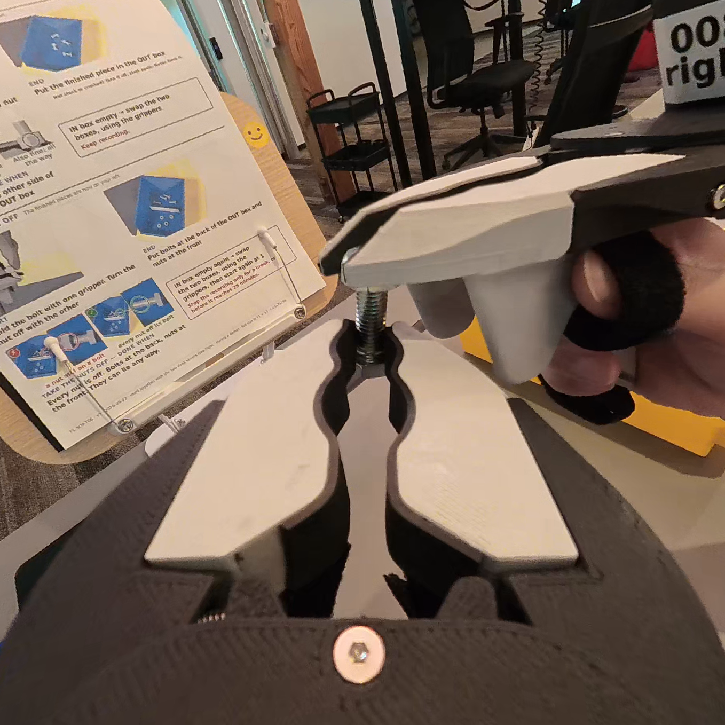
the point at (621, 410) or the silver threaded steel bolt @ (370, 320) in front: silver threaded steel bolt @ (370, 320)
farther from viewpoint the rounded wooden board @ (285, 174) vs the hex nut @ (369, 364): rounded wooden board
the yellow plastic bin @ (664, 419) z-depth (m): 0.36
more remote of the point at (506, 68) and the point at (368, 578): point at (506, 68)
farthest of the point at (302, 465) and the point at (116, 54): point at (116, 54)
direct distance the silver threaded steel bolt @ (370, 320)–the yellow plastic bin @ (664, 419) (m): 0.35
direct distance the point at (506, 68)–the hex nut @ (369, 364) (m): 3.16
